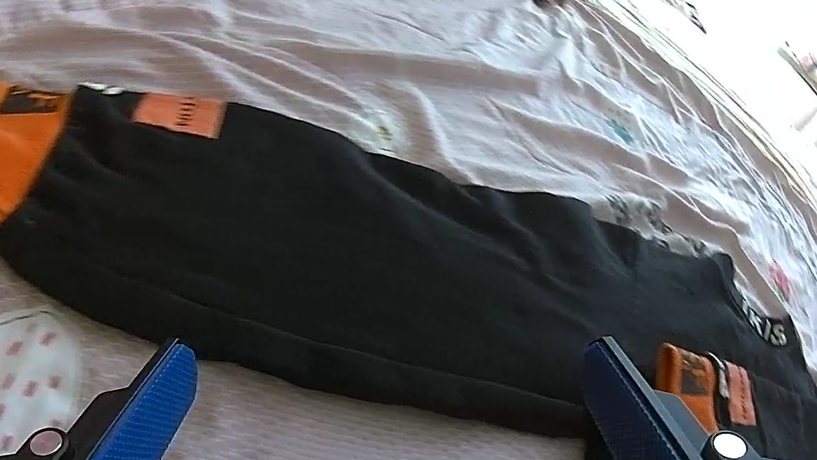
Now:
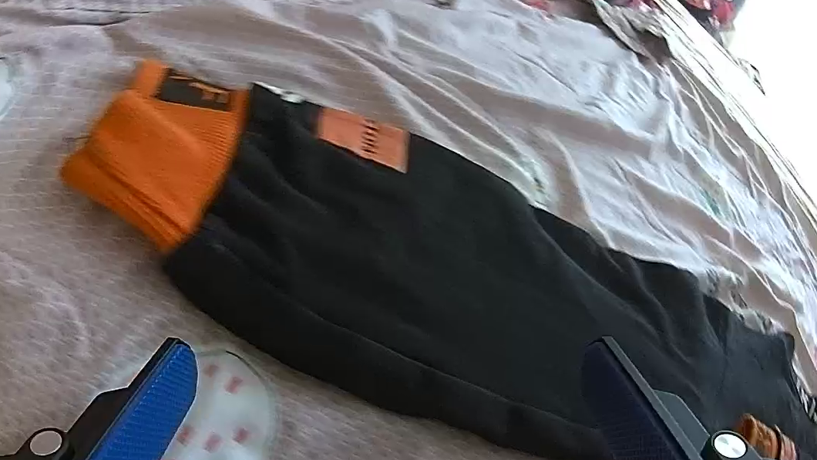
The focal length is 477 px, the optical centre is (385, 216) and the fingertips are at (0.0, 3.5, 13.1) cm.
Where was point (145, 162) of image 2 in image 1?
out of view
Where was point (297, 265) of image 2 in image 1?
[97, 231]
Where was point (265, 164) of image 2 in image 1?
[79, 150]
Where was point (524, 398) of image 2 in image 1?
[336, 339]
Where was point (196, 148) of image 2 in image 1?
[21, 147]
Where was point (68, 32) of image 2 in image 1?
out of view
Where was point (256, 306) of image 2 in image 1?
[60, 269]
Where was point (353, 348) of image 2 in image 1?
[142, 297]
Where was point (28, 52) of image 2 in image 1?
out of view
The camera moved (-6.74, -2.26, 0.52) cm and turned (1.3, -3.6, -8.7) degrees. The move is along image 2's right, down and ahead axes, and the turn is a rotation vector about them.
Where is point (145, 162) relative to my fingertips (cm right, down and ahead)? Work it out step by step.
Same point in image 1: out of view, so can't triangulate
Depth ≈ 13.8 cm
Right of the camera ≈ -7.7 cm
Down from the camera ≈ -1.7 cm
From the fingertips = (right, down, depth) − fingertips = (-7.7, -1.7, 13.8) − (0.0, 3.5, 13.1) = (-7.7, -5.2, 0.7) cm
Between the fingers? no
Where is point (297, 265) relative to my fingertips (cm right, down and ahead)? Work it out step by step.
Same point in image 1: (97, 231)
Lens distortion: too large to triangulate
Depth ≈ 15.3 cm
Right of the camera = (x − centre x) × depth ÷ focal length = (297 − 385) × 15.3 ÷ 477 = -2.8 cm
Down from the camera = (y − centre y) × depth ÷ focal length = (265 − 216) × 15.3 ÷ 477 = 1.6 cm
From the fingertips = (right, down, depth) − fingertips = (-2.8, 1.6, 15.3) − (0.0, 3.5, 13.1) = (-2.8, -1.9, 2.2) cm
Between the fingers? no
